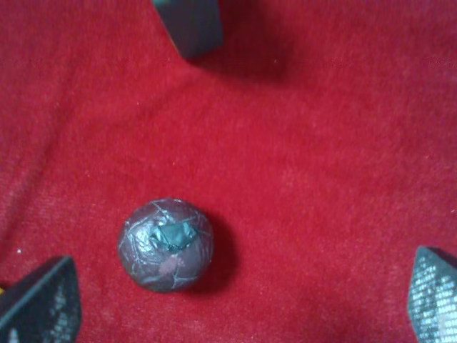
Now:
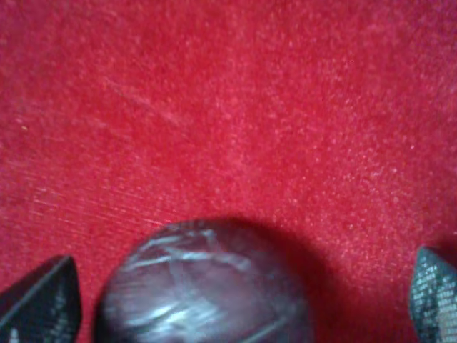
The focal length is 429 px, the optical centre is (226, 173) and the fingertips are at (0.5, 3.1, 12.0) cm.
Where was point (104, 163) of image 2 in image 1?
[125, 189]
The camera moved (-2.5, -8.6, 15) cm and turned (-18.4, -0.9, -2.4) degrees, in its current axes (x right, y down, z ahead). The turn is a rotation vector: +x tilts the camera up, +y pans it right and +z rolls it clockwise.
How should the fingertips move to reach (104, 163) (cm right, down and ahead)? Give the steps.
Match in image 1: (125, 189)
Lens distortion: small
Without the rotation = (125, 189) rotated by (18.4, 0.9, 2.4) degrees = (130, 44)
Disparity in y = 44 - 163 = -119 px
Pixels from centre = 44 - 173 = -129 px
Depth = (focal length · move down - pixels from centre · move ahead) / disparity = (429 · (-8.6) - (-129) · 15) / (-119) = (-3689.4 - (-1935)) / (-119) = -1754.4 / (-119) = 14.7 cm
Right of the camera = (x - centre x) · depth / focal length = (104 - 226) · 14.7 / 429 = -4.2 cm
Down from the camera = (y - centre y) · depth / focal length = (163 - 173) · 14.7 / 429 = -0.3 cm
Offset = (right, down, depth) - fingertips = (-4.2, -0.3, 14.7) - (0.5, 3.1, 12.0) = (-4.7, -3.4, 2.7) cm
Is that point where the fingertips would close? no
